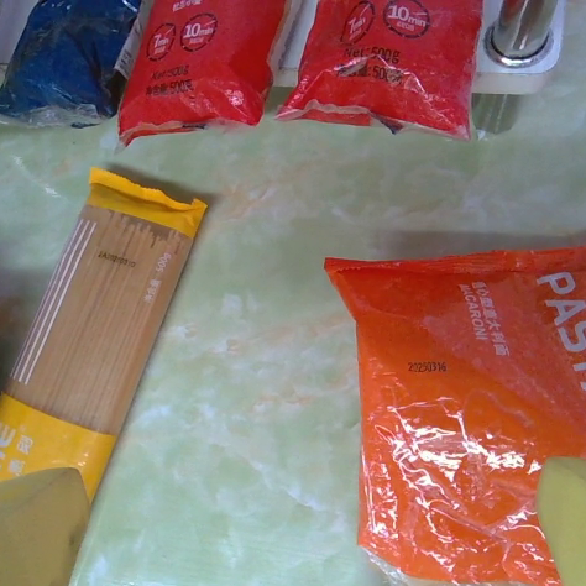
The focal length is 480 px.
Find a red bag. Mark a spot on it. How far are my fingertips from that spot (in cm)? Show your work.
Where the fingertips would meet: at (311, 486), depth ≈ 9.3 cm
Red bag: at (391, 62), depth ≈ 20.3 cm
Ahead = object depth - fingertip depth = 20.3 - 9.3 = 11.0 cm
Right of the fingertips ≈ 3.6 cm
Down from the fingertips ≈ -13.6 cm
Straight-line distance = sqrt(ahead^2 + right^2 + down^2) = sqrt(11.0^2 + 3.6^2 + (-13.6)^2) = 17.9 cm
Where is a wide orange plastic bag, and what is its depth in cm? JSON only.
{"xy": [506, 359], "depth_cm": 20.7}
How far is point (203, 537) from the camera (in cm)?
27.2
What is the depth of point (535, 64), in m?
0.227
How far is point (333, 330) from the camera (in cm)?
28.5
